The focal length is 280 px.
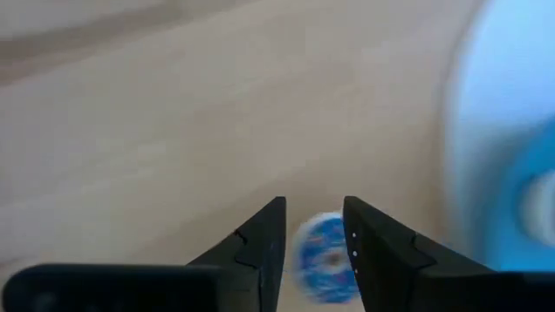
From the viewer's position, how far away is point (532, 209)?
0.584ft

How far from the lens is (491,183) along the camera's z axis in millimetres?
181

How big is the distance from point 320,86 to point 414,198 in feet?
0.278

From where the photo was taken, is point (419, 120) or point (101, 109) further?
point (419, 120)

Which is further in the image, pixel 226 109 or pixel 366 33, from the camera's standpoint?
pixel 366 33

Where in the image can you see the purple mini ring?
(325, 255)

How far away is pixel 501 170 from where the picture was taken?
0.598 feet

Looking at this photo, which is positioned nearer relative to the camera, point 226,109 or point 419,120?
point 226,109

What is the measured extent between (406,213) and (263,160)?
0.089m

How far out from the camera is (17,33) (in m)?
0.107

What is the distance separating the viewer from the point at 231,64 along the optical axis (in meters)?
0.130

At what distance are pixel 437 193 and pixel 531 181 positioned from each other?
0.074 meters

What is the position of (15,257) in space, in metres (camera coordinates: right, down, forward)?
(-0.099, 0.039, 0.107)

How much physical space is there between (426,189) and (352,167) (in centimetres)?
5.2

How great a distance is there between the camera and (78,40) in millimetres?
112

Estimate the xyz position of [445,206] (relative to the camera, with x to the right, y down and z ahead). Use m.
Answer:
(0.103, 0.031, 0.170)

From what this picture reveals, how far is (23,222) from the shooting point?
0.107 metres

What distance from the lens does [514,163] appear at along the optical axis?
0.605ft
